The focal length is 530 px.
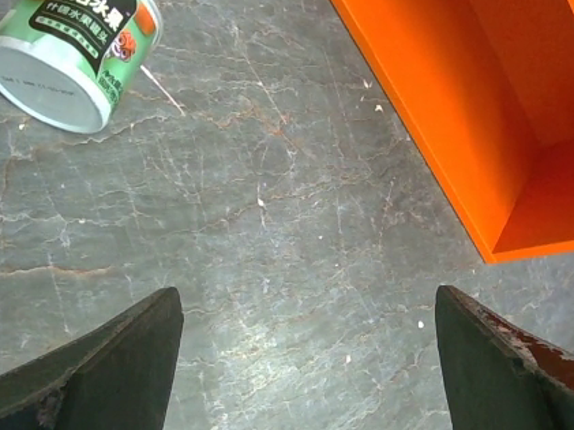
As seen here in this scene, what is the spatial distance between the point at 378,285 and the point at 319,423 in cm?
12.6

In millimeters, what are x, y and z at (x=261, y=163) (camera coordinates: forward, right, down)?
(393, -19, -38)

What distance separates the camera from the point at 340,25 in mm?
485

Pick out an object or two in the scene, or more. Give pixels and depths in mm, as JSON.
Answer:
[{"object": "green-labelled can", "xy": [70, 37], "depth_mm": 251}]

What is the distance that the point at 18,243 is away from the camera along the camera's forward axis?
279mm

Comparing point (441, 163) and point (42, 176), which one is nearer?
point (42, 176)

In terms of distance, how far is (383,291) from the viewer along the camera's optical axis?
450 mm

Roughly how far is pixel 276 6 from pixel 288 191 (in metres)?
0.156

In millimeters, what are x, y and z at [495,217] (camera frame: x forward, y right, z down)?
(571, 228, 3)

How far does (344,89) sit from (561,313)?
42.2cm

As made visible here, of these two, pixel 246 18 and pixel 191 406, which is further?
pixel 246 18

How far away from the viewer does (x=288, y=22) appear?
17.41 inches

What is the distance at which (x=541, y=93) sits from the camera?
64.7cm

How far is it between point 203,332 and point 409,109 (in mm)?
298

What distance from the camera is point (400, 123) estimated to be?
51.3cm

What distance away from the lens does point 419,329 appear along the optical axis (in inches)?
18.47

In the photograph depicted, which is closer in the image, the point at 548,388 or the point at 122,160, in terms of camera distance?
the point at 548,388

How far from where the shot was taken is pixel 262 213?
1.261 feet
